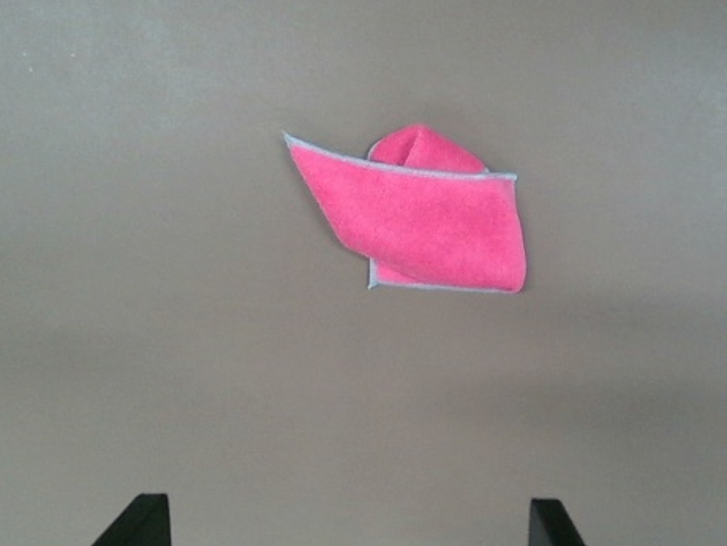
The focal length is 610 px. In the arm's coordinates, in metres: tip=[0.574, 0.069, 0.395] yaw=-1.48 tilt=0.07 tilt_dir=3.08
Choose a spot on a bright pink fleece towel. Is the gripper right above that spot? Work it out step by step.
Bright pink fleece towel: pixel (418, 206)
Spot straight below the gripper: (383, 273)
Offset right in the picture ≈ 0.031 m
Offset up in the picture ≈ 0.060 m
Picture right, in the arm's axes = (cos(yaw), sin(yaw)) = (cos(-1.48), sin(-1.48)) = (0.091, -0.996)
Picture up, in the arm's axes = (-sin(yaw), cos(yaw)) = (0.996, 0.091)
Move = offset right × picture right + offset up × picture up = 0.031 × (0.091, -0.996) + 0.060 × (0.996, 0.091) = (0.063, -0.025) m
Goal = tip + move = (0.574, 0.069) + (0.063, -0.025) = (0.637, 0.044) m
Distance to move = √(0.063² + (-0.025)²) = 0.068 m
Lined up (within 0.02 m)? 0.068 ≥ 0.02, so no
